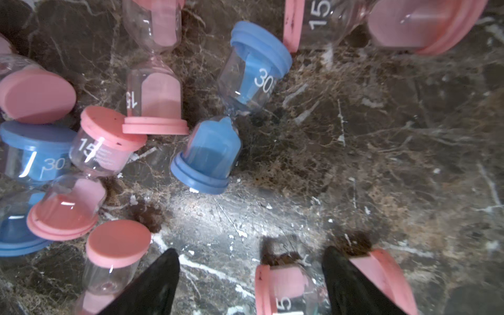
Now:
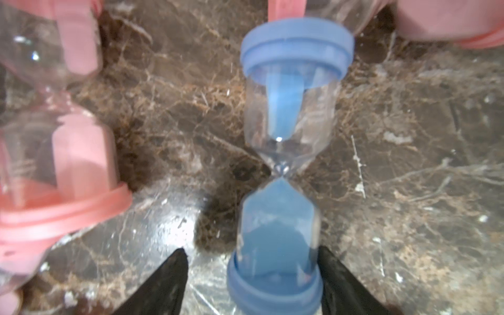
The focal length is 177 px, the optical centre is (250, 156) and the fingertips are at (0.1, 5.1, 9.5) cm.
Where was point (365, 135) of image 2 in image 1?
[348, 99]
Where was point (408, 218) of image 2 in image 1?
[377, 164]
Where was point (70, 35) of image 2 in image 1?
[164, 21]
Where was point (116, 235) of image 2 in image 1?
[168, 158]
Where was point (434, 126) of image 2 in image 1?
[401, 96]
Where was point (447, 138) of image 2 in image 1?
[411, 106]
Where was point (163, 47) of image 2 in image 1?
[212, 30]
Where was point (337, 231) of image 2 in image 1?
[322, 170]
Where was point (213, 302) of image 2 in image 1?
[228, 213]
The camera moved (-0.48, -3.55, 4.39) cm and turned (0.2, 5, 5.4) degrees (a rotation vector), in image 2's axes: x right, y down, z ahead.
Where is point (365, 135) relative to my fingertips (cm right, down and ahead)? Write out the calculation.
Same point in image 1: (348, 99)
Lens distortion: small
Corrected for the turn = (348, 99) rotated by (-0.2, -5, -5.4) degrees = (323, 94)
Parallax in x = 323 - 365 = -42 px
Pixels from centre = 323 - 250 = 73 px
Depth = (focal length * move right - pixels from centre * move ahead) / parallax = (177 * (-0.48) - 73 * 4.39) / (-42) = (-84.96 - 320.47) / (-42) = -405.43 / (-42) = 9.7 cm
Right of the camera = (x - centre x) * depth / focal length = (365 - 250) * 9.7 / 177 = 6.3 cm
Down from the camera = (y - centre y) * depth / focal length = (135 - 156) * 9.7 / 177 = -1.2 cm
Offset = (right, down, depth) - fingertips = (6.3, -1.2, 9.7) - (0.1, 5.1, 9.5) = (6.2, -6.3, 0.2) cm
Would the fingertips close on that exact spot? no
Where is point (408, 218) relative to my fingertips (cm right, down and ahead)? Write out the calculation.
Same point in image 1: (377, 164)
Lens distortion: small
Corrected for the turn = (377, 164) rotated by (-0.2, -5, -5.4) degrees = (355, 154)
Parallax in y = 154 - 218 = -64 px
Pixels from centre = 154 - 156 = -2 px
Depth = (focal length * move down - pixels from centre * move ahead) / parallax = (177 * (-3.55) - (-2) * 4.39) / (-64) = (-628.35 - (-8.78)) / (-64) = -619.57 / (-64) = 9.7 cm
Right of the camera ≈ 8.6 cm
Down from the camera ≈ 3.1 cm
Offset = (right, down, depth) - fingertips = (8.6, 3.1, 9.7) - (0.1, 5.1, 9.5) = (8.5, -2.0, 0.2) cm
Would the fingertips close on that exact spot? no
